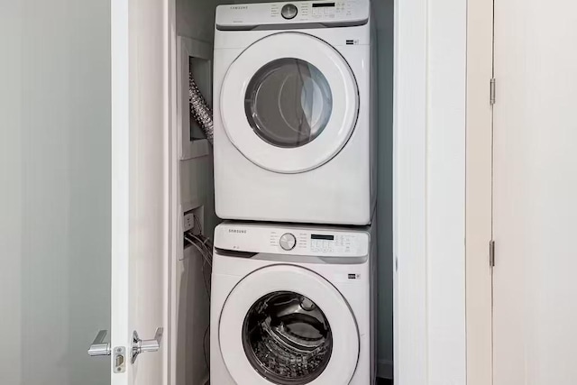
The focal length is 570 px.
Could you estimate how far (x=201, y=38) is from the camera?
2326 mm

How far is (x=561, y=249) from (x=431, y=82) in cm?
55

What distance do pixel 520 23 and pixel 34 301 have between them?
5.61ft

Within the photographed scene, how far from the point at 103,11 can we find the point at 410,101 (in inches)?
44.5

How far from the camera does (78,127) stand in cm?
197

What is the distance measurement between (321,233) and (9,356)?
111cm

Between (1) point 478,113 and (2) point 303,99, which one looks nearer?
(1) point 478,113

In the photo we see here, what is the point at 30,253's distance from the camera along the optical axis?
1.90 meters

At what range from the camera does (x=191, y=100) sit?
2.22m

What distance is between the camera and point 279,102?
81.1 inches

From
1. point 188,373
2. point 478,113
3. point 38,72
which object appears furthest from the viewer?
point 188,373

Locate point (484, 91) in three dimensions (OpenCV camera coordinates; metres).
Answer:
(0.54, -0.28, 1.58)

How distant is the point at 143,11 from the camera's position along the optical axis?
1.53 metres

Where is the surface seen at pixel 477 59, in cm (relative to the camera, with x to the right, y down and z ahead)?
(52, -36, 157)

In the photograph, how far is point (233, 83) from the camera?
2033 mm

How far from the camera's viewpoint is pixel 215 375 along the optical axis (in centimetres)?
209

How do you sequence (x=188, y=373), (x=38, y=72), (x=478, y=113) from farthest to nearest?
(x=188, y=373) → (x=38, y=72) → (x=478, y=113)

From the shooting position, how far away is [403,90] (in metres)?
1.61

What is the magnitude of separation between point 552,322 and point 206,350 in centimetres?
149

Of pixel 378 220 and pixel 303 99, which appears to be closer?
pixel 303 99

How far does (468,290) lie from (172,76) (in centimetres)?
117

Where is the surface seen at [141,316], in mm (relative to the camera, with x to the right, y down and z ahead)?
(-384, 326, 1506)
